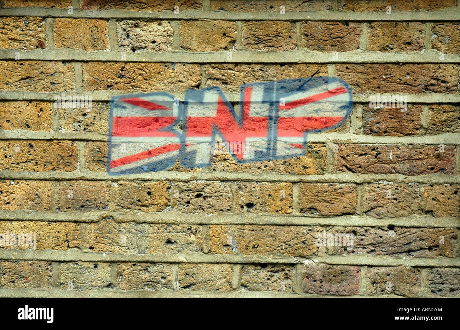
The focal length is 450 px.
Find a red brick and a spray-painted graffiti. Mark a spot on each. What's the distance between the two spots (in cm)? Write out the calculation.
Red brick: pixel (397, 160), depth ≈ 80.5 cm
Spray-painted graffiti: pixel (223, 124), depth ≈ 80.8 cm
Gap across the image ≈ 32.1 cm
Depth gap = 80.8 - 80.5 = 0.3 cm
Straight-line distance = √(gap across the image² + depth gap²) = √(32.1² + 0.3²) = 32.1 cm
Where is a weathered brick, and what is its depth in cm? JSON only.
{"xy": [257, 74], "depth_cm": 80.3}
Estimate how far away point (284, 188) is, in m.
0.81
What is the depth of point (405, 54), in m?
0.80
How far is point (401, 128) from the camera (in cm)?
80.4
